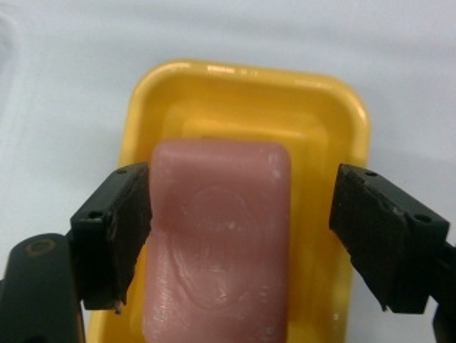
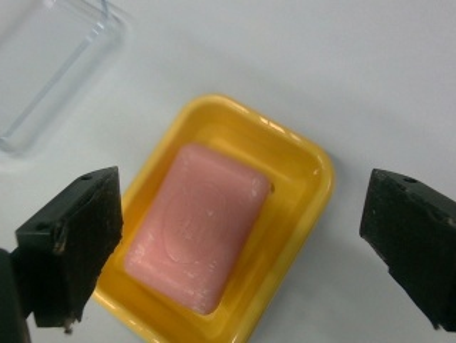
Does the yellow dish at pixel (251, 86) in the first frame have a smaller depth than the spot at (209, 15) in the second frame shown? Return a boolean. True
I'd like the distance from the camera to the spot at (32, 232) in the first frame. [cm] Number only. 15.3
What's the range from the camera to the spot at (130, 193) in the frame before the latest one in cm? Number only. 7.7
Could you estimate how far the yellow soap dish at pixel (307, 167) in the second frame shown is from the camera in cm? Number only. 17.5
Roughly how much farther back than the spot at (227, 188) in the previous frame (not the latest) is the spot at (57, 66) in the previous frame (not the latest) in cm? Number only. 4.9
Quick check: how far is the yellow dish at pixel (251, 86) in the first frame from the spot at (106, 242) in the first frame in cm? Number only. 8.6
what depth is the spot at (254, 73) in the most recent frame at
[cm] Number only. 21.7
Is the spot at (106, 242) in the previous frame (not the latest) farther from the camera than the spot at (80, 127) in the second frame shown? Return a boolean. False
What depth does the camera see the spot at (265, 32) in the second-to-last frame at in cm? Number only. 16.1
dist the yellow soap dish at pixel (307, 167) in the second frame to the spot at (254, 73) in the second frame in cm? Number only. 8.2
